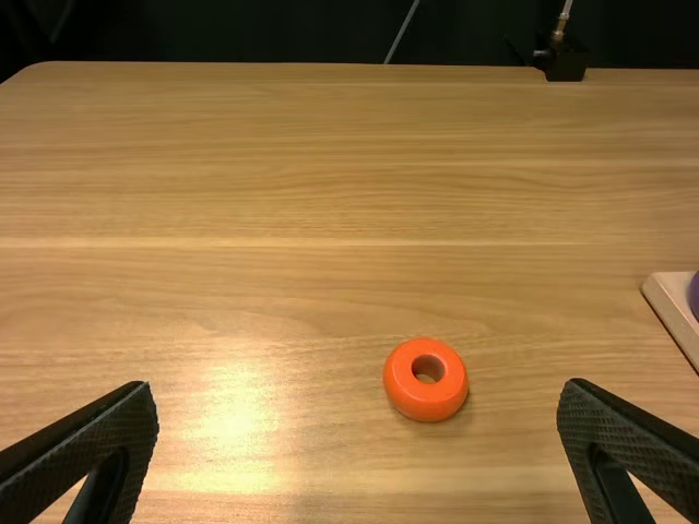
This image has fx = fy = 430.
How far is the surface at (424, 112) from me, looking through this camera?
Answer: about 18.2 inches
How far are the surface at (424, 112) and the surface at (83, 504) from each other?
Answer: about 18.1 inches
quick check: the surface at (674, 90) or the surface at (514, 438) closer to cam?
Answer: the surface at (514, 438)
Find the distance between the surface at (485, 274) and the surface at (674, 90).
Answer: about 17.4 inches
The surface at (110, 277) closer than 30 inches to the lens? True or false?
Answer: true
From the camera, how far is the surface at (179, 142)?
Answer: about 16.1 inches
